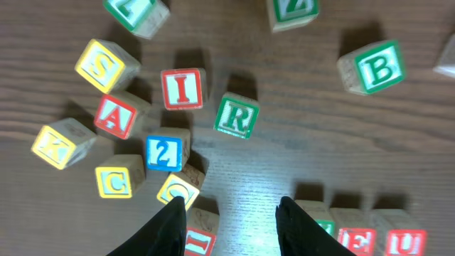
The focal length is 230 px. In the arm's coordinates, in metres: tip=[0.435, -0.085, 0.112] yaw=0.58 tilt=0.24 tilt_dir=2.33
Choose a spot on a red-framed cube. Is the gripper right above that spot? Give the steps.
Red-framed cube: pixel (182, 81)
Going straight down, the gripper lands at: (234, 136)
Offset right in the image ≈ -0.039 m
Offset up in the image ≈ 0.050 m
Image right, in the arm's axes = (cos(yaw), sin(yaw)) = (cos(0.58), sin(0.58)) = (0.836, 0.548)
Image up, in the arm's axes = (-sin(yaw), cos(yaw)) = (-0.548, 0.836)
Move = offset right × image right + offset up × image up = -0.039 × (0.836, 0.548) + 0.050 × (-0.548, 0.836) = (-0.060, 0.020) m
Target = tip + move = (0.435, -0.085) + (-0.060, 0.020) = (0.375, -0.065) m
Length of the move = √((-0.060)² + 0.020²) = 0.063 m
Lined up (within 0.02 m)? 0.063 ≥ 0.02, so no
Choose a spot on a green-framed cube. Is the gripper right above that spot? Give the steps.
Green-framed cube: pixel (141, 14)
Going straight down, the gripper lands at: (234, 136)
Offset right in the image ≈ -0.067 m
Offset up in the image ≈ 0.098 m
Image right, in the arm's axes = (cos(yaw), sin(yaw)) = (cos(0.58), sin(0.58)) = (0.836, 0.548)
Image up, in the arm's axes = (-sin(yaw), cos(yaw)) = (-0.548, 0.836)
Move = offset right × image right + offset up × image up = -0.067 × (0.836, 0.548) + 0.098 × (-0.548, 0.836) = (-0.110, 0.045) m
Target = tip + move = (0.435, -0.085) + (-0.110, 0.045) = (0.325, -0.040) m
Length of the move = √((-0.110)² + 0.045²) = 0.119 m
Lined up (within 0.02 m)? 0.119 ≥ 0.02, so no
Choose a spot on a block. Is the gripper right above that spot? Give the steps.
Block: pixel (65, 139)
Going straight down, the gripper lands at: (234, 136)
Offset right in the image ≈ -0.141 m
Offset up in the image ≈ 0.002 m
Image right, in the arm's axes = (cos(yaw), sin(yaw)) = (cos(0.58), sin(0.58)) = (0.836, 0.548)
Image up, in the arm's axes = (-sin(yaw), cos(yaw)) = (-0.548, 0.836)
Move = offset right × image right + offset up × image up = -0.141 × (0.836, 0.548) + 0.002 × (-0.548, 0.836) = (-0.119, -0.076) m
Target = tip + move = (0.435, -0.085) + (-0.119, -0.076) = (0.316, -0.161) m
Length of the move = √((-0.119)² + (-0.076)²) = 0.141 m
Lined up (within 0.02 m)? 0.141 ≥ 0.02, so no
